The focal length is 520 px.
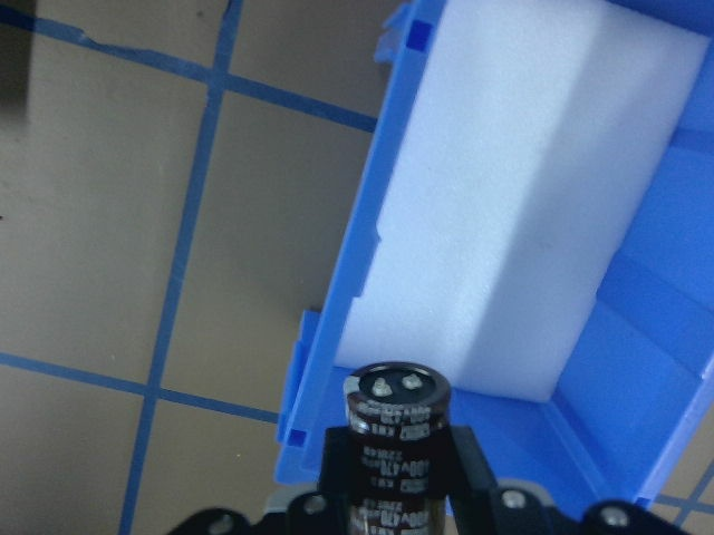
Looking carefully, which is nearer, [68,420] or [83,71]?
[83,71]

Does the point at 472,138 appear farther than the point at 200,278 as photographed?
No

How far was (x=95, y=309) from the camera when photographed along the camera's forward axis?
1.213 feet

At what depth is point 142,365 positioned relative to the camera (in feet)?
1.271

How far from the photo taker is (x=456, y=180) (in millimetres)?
344

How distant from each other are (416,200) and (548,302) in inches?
4.97

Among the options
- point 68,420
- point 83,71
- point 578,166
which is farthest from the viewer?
point 68,420

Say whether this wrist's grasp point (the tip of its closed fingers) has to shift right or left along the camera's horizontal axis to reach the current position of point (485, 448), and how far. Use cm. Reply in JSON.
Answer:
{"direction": "right", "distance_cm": 7.1}

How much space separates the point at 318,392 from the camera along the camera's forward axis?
0.268 m

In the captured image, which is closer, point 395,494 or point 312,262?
point 395,494

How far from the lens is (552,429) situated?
0.381m

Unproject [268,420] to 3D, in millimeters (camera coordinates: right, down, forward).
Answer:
(-76, 125, 410)

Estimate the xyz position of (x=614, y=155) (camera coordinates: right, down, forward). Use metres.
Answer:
(0.167, -0.073, 0.344)

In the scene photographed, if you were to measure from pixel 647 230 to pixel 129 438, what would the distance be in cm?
41.4

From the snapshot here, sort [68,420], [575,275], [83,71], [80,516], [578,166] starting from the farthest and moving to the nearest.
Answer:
[80,516], [68,420], [575,275], [578,166], [83,71]

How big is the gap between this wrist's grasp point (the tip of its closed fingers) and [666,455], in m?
0.214

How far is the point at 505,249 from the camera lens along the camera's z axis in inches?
14.26

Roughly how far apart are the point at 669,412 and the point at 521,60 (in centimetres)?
22.7

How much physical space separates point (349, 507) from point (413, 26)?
176 millimetres

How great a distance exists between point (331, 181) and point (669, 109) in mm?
226

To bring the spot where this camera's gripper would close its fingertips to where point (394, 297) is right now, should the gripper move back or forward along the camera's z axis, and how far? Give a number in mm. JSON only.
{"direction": "forward", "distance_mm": 211}

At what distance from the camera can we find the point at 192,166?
1.111 feet

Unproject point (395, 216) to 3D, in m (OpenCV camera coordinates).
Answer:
(0.022, -0.032, 0.350)

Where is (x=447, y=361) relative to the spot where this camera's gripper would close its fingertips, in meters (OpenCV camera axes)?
(0.053, 0.014, 0.231)

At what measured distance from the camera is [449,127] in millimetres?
333

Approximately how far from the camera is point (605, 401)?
0.346m

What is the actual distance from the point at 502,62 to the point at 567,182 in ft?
0.298
